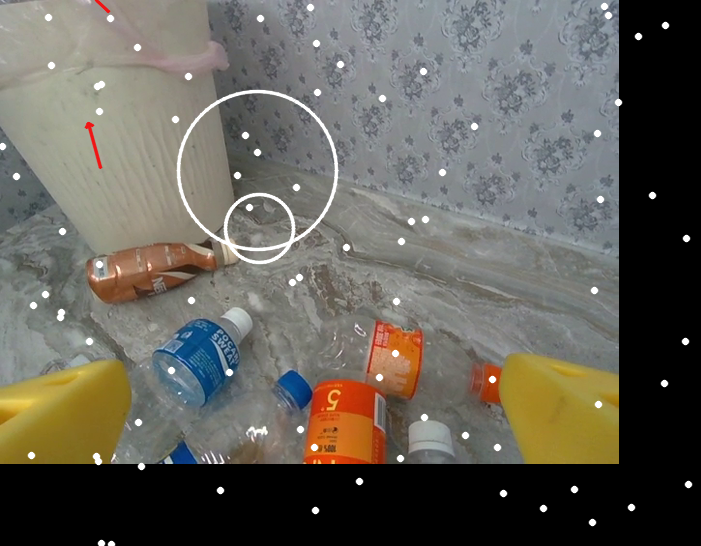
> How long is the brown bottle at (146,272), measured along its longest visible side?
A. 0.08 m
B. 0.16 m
B
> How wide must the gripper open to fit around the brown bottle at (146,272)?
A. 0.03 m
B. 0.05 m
B
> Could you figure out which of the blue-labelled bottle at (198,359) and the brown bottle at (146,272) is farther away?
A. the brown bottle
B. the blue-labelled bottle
A
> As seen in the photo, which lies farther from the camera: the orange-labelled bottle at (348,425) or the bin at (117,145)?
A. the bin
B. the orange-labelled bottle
A
